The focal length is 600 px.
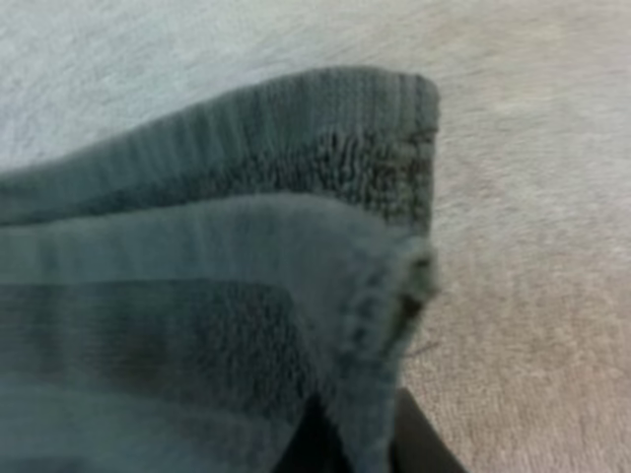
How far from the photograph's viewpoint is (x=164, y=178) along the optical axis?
0.168m

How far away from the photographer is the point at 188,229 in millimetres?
163

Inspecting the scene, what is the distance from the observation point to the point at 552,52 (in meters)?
0.223

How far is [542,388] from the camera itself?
0.227 meters

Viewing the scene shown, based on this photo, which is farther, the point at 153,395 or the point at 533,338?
the point at 533,338

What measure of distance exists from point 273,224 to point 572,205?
13.0 cm

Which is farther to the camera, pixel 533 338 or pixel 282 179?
pixel 533 338

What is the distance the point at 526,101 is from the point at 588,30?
3.6 centimetres

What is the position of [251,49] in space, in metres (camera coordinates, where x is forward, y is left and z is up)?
(0.210, 0.025, 0.068)

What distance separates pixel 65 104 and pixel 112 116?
0.63 inches

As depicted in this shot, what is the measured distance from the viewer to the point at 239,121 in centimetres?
16.8

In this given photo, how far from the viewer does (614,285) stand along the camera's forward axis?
23.0cm

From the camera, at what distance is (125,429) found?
169mm

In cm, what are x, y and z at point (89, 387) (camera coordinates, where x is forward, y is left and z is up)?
(17.0, 6.6, -4.0)

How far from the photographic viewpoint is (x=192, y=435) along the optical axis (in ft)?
0.527

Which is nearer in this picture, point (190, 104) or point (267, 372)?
point (267, 372)

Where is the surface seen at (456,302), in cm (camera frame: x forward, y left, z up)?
(22.2, -5.0, -2.1)

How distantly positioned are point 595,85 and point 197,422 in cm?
18.4

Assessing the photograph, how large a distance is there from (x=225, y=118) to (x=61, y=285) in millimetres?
66

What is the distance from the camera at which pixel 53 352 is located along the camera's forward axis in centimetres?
17.1

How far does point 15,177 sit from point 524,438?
7.71 inches
